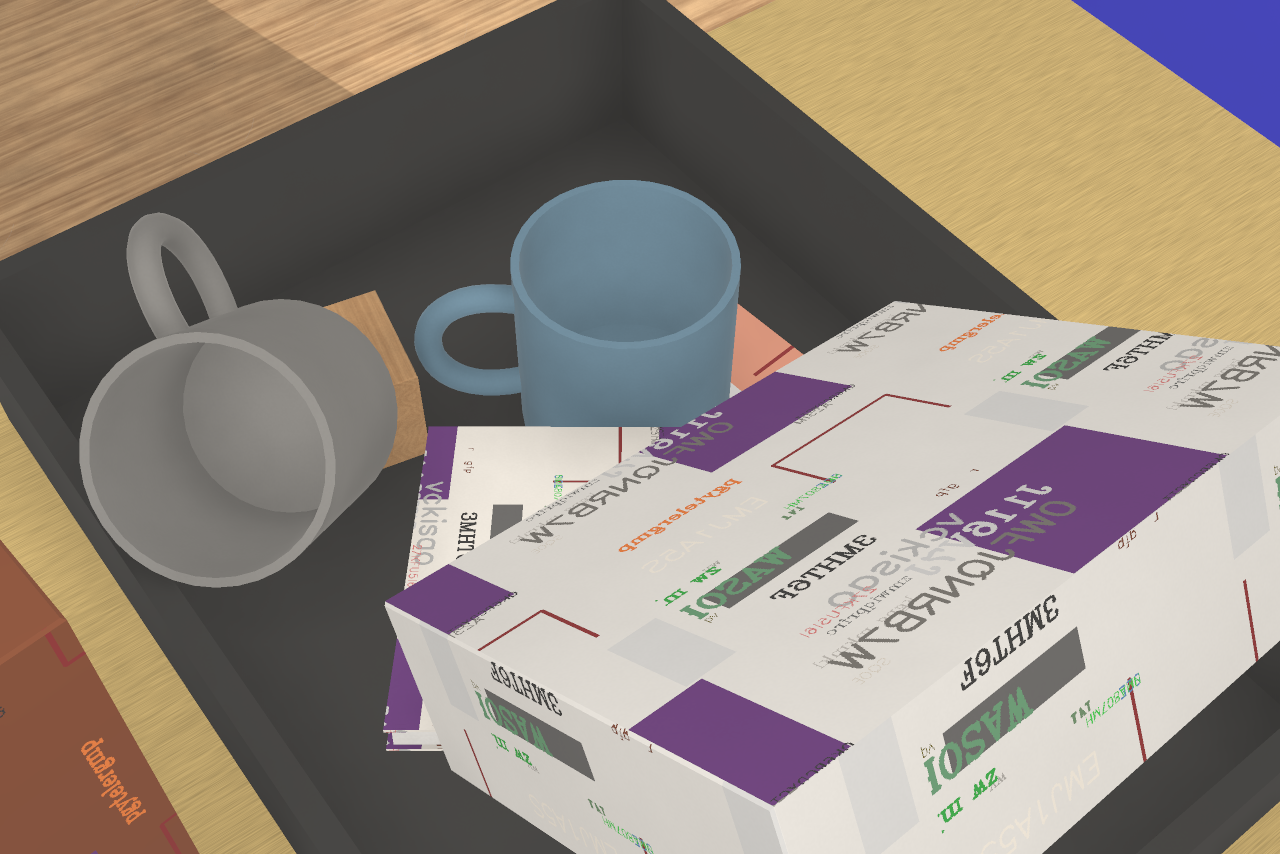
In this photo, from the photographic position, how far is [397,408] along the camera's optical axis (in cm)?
53.7

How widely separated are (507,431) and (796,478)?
0.155 metres

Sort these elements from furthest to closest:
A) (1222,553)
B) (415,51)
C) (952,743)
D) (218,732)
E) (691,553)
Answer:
(415,51)
(218,732)
(691,553)
(1222,553)
(952,743)

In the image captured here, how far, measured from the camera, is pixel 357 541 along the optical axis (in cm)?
56.4

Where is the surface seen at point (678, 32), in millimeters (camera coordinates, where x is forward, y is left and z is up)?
(627, -16, 159)

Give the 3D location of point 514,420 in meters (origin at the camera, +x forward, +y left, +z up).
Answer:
(0.598, 0.048, 0.002)

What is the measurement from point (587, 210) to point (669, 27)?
0.359 ft

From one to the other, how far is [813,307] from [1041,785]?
1.062ft

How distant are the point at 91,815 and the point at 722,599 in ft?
0.498

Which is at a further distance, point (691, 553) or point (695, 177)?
point (695, 177)

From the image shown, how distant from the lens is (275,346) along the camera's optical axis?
0.460m

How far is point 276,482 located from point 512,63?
206 mm

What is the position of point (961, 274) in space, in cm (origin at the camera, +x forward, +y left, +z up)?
(55.3, -11.5, 5.4)

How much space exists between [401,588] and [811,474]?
0.196 m

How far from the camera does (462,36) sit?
65.73 inches

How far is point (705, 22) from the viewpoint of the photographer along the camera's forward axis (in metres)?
1.687

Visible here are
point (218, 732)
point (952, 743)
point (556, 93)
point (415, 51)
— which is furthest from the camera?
point (415, 51)

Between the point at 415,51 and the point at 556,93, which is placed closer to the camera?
the point at 556,93

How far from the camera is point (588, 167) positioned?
682 millimetres

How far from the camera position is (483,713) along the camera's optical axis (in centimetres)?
39.3

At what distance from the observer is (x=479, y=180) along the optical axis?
668mm

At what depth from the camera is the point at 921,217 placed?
565mm

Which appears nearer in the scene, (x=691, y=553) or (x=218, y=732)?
(x=691, y=553)
